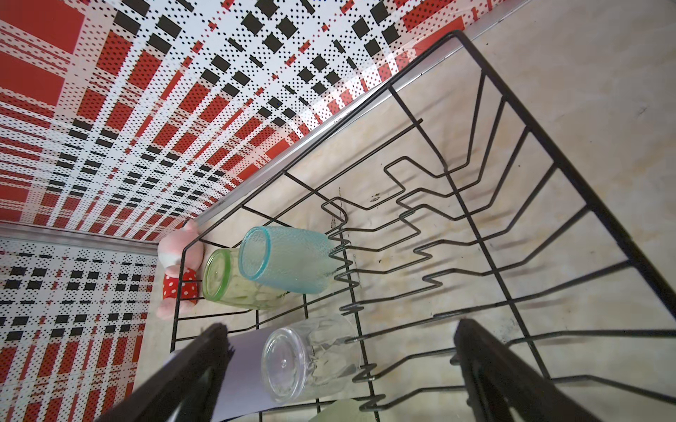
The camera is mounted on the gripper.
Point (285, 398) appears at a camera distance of 20.2 cm.
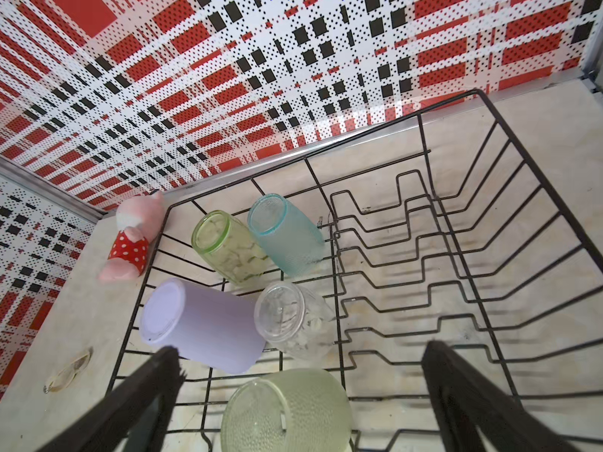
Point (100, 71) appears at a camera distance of 45.2 cm.
